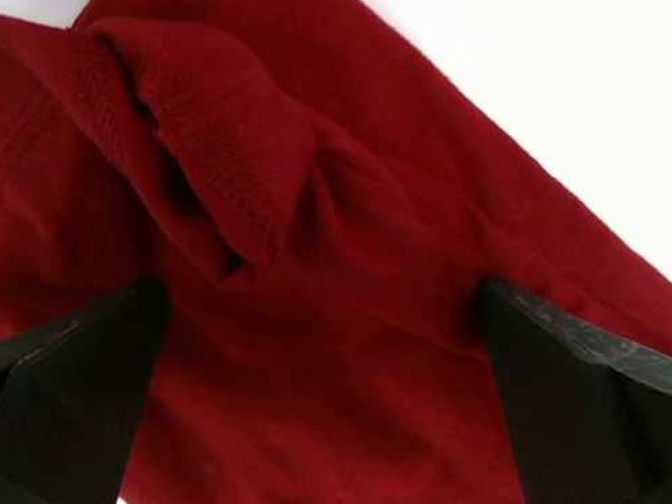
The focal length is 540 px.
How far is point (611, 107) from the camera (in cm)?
14.1
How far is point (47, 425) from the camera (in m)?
0.092
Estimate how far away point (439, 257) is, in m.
0.139
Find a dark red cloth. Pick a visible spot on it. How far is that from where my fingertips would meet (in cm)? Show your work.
Where the fingertips would meet: pixel (317, 288), depth ~ 14.9 cm
Dark red cloth: pixel (230, 134), depth ~ 11.7 cm
Ahead = object depth - fingertip depth = 11.7 - 14.9 = -3.2 cm
Right of the fingertips ~ -1.8 cm
Down from the fingertips ~ -3.7 cm
Distance = sqrt(ahead**2 + right**2 + down**2) = sqrt((-3.2)**2 + (-1.8)**2 + (-3.7)**2) = 5.2 cm
